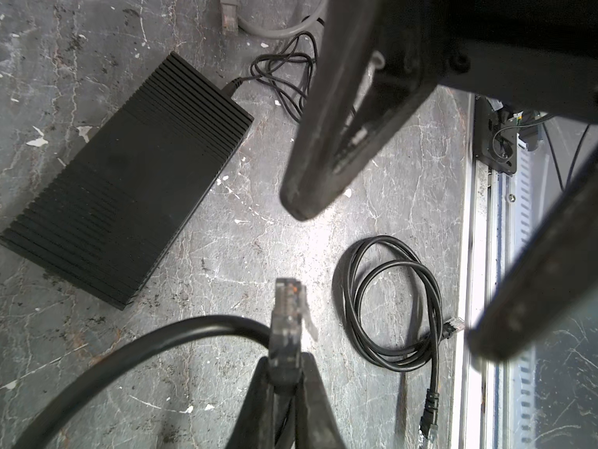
1. How far does the ribbed black box lie from the point of view of this shot?
It's about 14.3 centimetres away.
2. What's your best estimate of how long the ribbed black box is?
About 13.7 centimetres.
